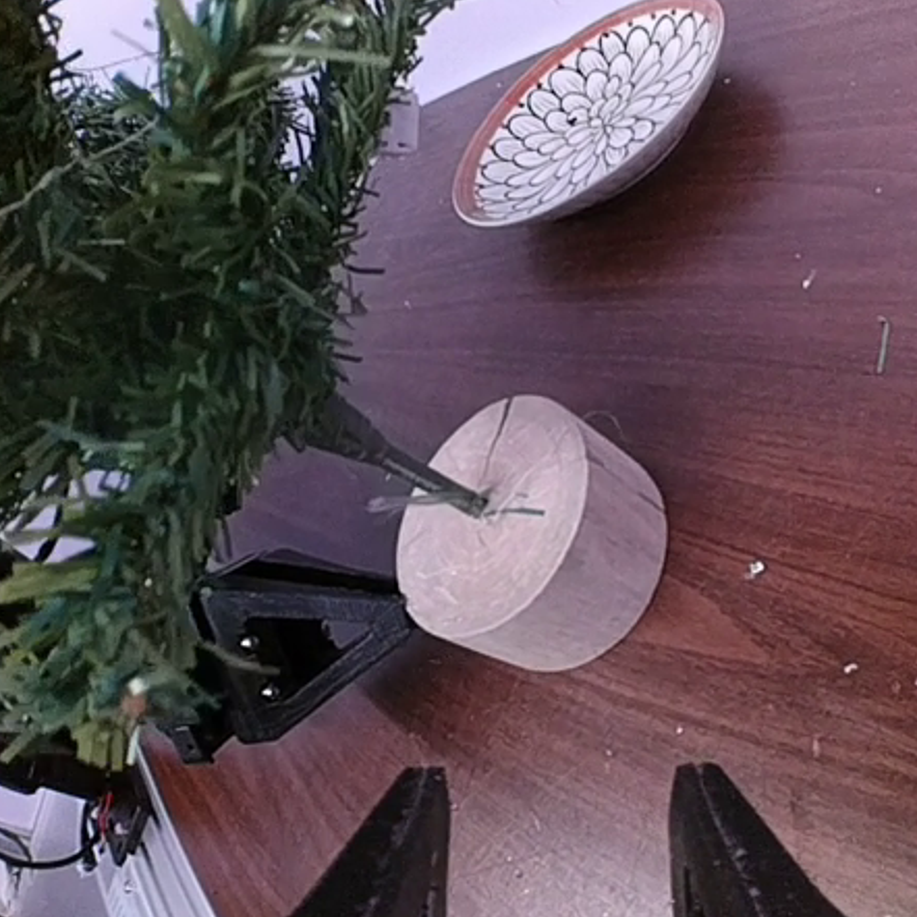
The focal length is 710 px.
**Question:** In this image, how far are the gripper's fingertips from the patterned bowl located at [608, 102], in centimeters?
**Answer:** 42.7 cm

